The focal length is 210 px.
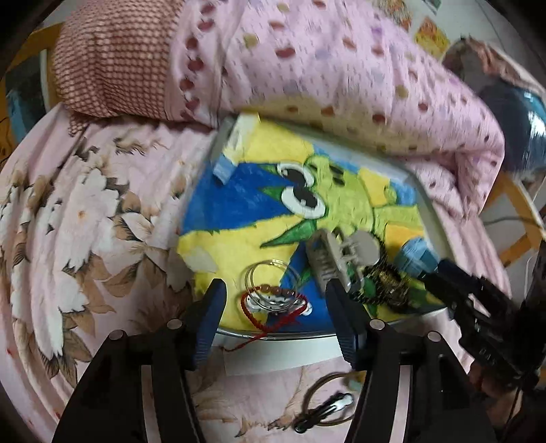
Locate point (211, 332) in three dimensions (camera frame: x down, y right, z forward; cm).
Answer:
(4.6, -2.8, 8.3)

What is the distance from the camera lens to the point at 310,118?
0.241 meters

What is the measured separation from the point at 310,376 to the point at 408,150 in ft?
1.123

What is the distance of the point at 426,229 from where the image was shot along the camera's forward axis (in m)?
0.297

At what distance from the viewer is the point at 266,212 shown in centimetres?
21.2

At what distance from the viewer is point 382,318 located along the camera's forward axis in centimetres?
17.9

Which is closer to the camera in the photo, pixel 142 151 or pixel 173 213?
pixel 173 213

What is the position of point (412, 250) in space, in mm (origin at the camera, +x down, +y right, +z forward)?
(24, 156, 200)

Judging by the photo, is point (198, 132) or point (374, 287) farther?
point (198, 132)

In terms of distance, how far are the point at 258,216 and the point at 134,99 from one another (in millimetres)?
219

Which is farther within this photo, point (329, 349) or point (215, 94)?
point (215, 94)

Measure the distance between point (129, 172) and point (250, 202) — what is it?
0.145 m

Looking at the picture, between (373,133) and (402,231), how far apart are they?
5.90 inches

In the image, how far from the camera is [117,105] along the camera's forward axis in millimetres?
186

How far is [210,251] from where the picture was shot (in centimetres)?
15.5

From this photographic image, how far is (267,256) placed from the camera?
0.187m

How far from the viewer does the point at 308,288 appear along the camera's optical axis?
18.1 centimetres
